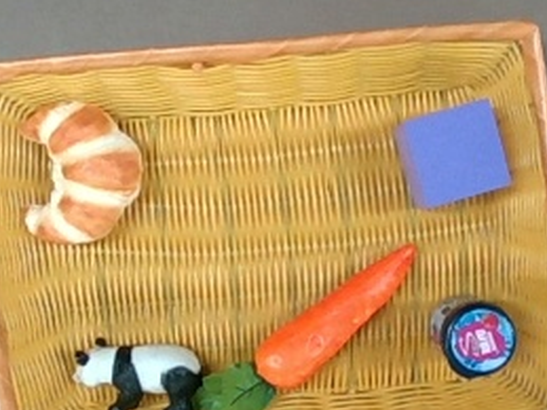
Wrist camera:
Real-world size check: is the blue-purple block at (453, 155) or the basket at (275, 193) larger?
A. the blue-purple block
B. the basket
Answer: B
When the blue-purple block at (453, 155) is moved to the basket at (275, 193), does it go right or left in the photo?
A. left
B. right
Answer: A
